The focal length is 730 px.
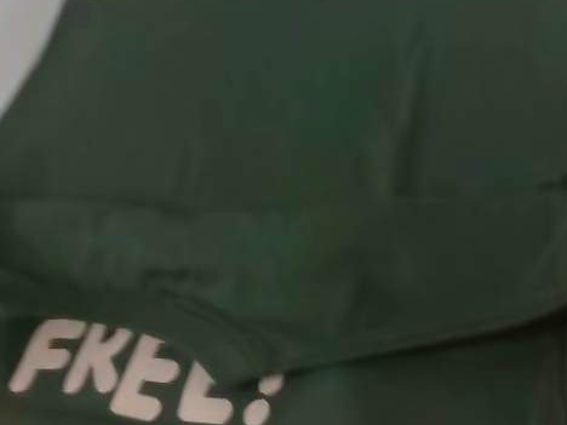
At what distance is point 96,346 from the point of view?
41.7 centimetres

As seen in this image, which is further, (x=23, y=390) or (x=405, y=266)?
(x=23, y=390)

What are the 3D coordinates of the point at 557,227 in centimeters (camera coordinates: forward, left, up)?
(31.4, -11.8, -0.6)

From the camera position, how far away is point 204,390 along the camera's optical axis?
364 mm

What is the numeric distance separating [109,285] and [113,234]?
40mm

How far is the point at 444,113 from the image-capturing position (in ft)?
1.31

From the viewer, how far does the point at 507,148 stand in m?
0.36

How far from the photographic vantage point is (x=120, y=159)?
0.51m

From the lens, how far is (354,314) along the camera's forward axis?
348mm

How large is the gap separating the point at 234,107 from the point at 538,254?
0.24 meters

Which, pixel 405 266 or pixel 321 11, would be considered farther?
pixel 321 11

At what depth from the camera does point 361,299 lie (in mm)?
351

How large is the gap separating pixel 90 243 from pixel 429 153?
22.5 cm

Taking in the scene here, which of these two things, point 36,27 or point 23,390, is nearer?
point 23,390

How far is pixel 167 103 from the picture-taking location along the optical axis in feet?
1.73

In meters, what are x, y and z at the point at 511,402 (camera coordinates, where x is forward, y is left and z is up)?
(0.289, -0.090, -0.075)

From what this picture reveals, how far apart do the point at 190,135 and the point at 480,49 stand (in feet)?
0.64

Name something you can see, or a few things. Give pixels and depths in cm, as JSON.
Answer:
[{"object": "lettering", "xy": [137, 373], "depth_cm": 39.1}, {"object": "shirt", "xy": [338, 108], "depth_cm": 44.0}]
